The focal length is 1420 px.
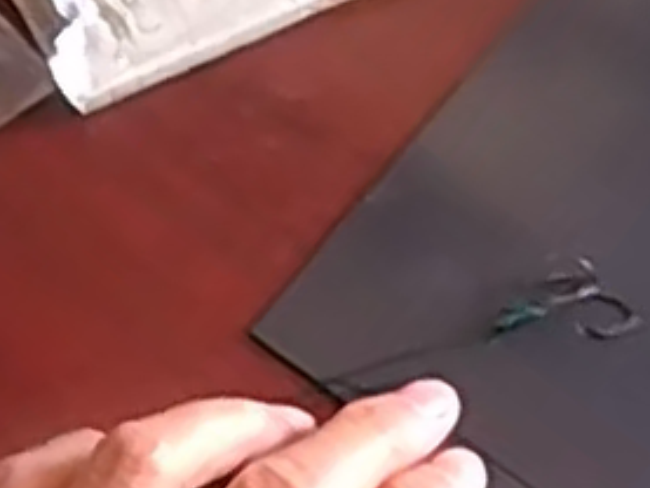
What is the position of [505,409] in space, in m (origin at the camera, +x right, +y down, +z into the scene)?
(0.041, 0.037, 0.326)

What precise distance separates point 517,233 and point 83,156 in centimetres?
11.1

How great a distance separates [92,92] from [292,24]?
57 millimetres

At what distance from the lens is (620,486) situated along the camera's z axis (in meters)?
0.320

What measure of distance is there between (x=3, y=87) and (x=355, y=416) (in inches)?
5.33

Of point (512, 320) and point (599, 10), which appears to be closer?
point (512, 320)

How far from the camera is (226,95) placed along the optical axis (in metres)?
0.371

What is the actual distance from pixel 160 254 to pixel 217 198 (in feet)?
0.071

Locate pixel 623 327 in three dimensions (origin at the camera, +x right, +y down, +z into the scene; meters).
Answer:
(0.070, 0.019, 0.339)

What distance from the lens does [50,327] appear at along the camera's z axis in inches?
13.27

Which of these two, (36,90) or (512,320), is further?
(36,90)

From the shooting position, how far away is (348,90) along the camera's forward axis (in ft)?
1.225

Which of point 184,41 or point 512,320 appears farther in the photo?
point 184,41

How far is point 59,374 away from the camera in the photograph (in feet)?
1.093

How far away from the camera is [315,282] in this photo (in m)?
0.344

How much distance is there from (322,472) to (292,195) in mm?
93

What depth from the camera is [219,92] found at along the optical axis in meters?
0.371

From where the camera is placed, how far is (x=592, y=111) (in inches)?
14.48

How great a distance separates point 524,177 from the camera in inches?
14.09

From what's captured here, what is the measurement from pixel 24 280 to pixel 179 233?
0.039 m

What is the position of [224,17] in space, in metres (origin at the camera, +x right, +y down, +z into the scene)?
(-0.027, -0.060, 0.376)
